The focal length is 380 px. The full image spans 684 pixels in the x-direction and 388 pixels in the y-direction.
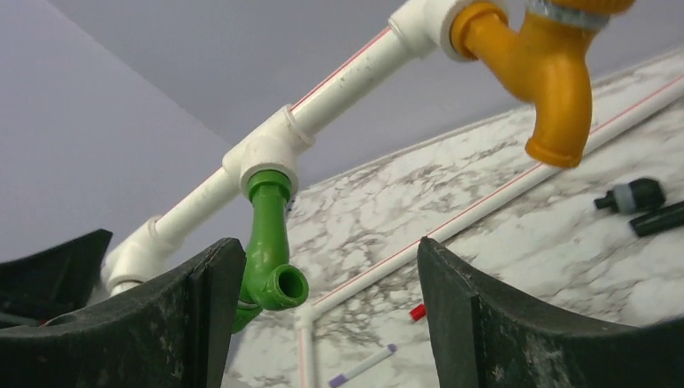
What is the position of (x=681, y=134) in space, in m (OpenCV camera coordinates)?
(0.428, -0.075, 0.477)

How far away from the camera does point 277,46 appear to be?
71.7 cm

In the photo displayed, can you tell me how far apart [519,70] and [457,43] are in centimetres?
5.2

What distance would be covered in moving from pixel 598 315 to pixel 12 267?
55.5 cm

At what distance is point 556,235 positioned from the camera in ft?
1.653

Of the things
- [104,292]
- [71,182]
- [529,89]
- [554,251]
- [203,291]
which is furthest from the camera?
[71,182]

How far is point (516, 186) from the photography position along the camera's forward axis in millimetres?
564

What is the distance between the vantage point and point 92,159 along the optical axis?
72.8 cm

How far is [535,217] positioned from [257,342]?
564mm

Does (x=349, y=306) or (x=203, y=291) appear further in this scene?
(x=349, y=306)

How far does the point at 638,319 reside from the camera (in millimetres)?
391

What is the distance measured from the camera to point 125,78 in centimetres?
82.3

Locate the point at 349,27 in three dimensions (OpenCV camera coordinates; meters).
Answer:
(0.012, -0.283, 0.655)

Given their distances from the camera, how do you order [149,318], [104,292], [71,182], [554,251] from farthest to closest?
1. [71,182]
2. [554,251]
3. [104,292]
4. [149,318]

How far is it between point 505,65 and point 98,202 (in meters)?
0.767

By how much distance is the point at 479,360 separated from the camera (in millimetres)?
82

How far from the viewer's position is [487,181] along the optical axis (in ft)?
2.096

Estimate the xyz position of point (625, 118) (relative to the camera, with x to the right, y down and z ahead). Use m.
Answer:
(0.384, -0.103, 0.514)

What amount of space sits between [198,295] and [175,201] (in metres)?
0.798

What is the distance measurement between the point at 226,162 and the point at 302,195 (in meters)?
0.745

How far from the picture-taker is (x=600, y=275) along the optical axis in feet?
1.444

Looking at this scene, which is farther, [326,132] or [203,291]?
[326,132]

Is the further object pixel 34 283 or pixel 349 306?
pixel 349 306
